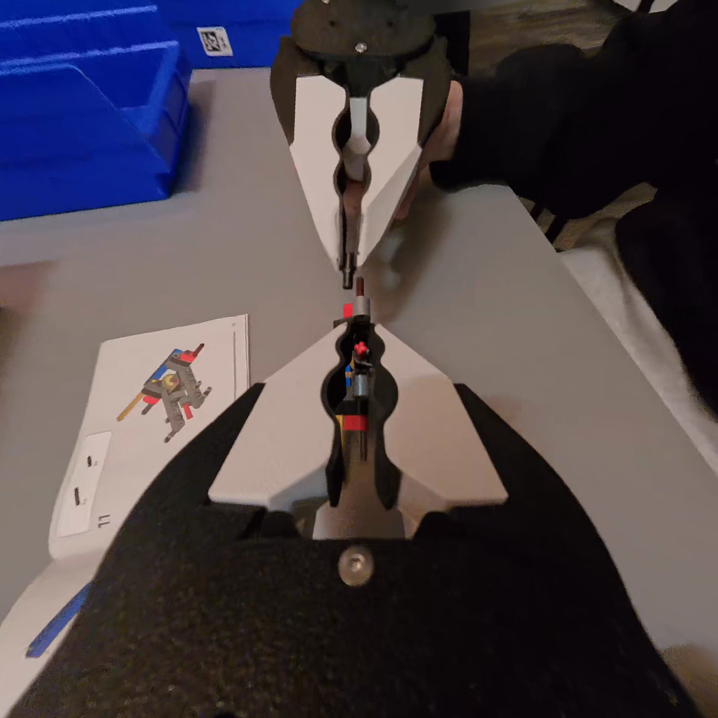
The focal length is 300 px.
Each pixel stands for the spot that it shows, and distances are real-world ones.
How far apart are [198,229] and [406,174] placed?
0.698 ft

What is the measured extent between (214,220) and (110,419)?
186mm

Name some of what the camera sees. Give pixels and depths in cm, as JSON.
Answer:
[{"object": "black pin", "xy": [347, 273], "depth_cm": 13.6}, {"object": "grey table", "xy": [485, 311], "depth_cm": 21.8}, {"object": "open instruction booklet", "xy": [155, 408], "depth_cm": 19.2}, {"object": "grey bush", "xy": [363, 307], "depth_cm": 13.2}]

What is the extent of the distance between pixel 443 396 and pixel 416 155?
0.385 ft

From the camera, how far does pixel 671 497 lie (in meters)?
0.159

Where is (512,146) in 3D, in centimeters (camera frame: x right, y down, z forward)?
(12.8, -17.8, 25.1)

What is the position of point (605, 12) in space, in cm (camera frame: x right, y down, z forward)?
(187.5, -263.0, 228.6)

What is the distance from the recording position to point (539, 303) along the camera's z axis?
8.63 inches

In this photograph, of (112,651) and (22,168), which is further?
(22,168)

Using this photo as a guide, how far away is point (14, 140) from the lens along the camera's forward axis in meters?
0.227

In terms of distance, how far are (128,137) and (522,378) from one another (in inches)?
13.51

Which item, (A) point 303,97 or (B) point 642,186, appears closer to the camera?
(A) point 303,97

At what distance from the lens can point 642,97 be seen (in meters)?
0.230

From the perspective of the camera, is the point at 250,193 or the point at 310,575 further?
the point at 250,193

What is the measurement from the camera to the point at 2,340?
0.730ft

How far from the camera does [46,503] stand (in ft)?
0.558

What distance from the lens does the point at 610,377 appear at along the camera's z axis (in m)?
0.191

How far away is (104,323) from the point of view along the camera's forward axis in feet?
0.741
